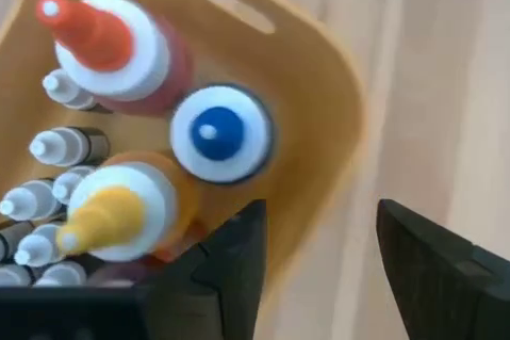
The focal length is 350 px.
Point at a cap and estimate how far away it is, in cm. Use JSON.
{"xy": [104, 224], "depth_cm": 8.3}
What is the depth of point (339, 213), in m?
0.202
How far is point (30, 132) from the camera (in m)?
0.183
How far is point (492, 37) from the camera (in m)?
0.203
